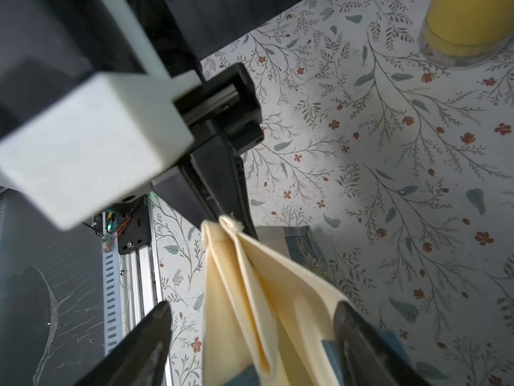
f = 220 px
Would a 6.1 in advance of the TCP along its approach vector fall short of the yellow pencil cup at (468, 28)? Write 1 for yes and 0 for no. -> 1
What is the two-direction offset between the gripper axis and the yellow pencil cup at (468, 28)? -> right: 0.266 m, up: 0.135 m
